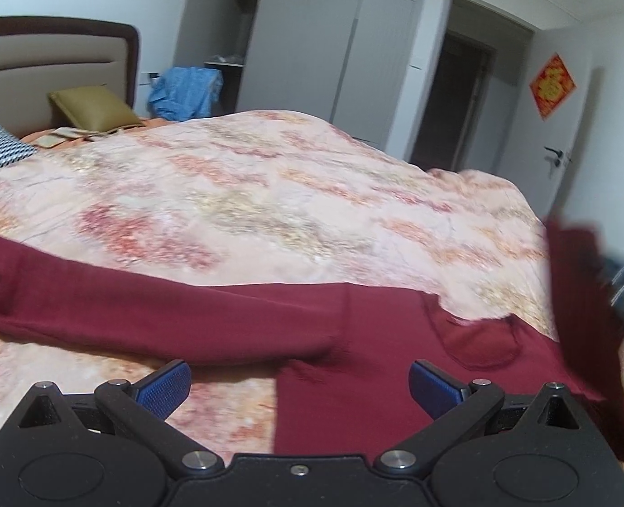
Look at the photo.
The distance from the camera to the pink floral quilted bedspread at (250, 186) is 0.70m.
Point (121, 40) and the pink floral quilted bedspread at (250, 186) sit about 1.62m from each other.
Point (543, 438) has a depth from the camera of 0.05m.
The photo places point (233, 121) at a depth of 1.33m.
